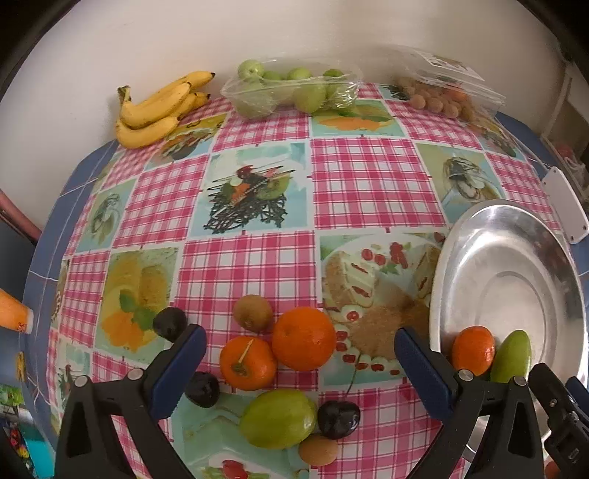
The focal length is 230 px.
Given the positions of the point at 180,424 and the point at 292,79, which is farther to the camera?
the point at 292,79

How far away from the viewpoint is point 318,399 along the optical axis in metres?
0.13

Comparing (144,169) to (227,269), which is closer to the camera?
(227,269)

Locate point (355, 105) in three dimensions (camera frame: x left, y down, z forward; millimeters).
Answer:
(-84, -225, 270)

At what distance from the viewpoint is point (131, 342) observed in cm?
16.2

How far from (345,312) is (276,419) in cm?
8.8

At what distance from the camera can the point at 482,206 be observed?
14.1 centimetres

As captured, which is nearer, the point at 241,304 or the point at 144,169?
the point at 241,304

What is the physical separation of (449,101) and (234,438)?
50.1 centimetres

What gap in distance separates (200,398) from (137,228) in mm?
204

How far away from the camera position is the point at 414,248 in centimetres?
17.0

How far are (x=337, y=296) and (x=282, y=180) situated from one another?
0.12 metres

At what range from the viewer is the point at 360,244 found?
17.7 centimetres

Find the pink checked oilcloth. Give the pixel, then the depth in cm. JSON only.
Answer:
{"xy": [368, 173], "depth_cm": 20.6}

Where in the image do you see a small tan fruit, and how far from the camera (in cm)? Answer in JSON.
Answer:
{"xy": [317, 450], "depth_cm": 10.1}

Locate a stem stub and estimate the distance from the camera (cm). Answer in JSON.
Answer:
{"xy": [239, 368], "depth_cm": 11.9}

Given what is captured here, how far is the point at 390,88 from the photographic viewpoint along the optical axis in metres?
0.29

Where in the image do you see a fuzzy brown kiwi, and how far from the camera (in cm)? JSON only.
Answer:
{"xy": [253, 312], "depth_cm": 14.2}

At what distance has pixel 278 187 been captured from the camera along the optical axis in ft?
0.69

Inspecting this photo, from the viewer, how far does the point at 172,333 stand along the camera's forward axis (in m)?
0.14

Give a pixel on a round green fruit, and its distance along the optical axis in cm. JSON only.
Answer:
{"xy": [278, 418], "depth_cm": 10.3}

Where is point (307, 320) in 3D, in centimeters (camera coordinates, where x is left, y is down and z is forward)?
(-0.5, 3.5, 12.8)
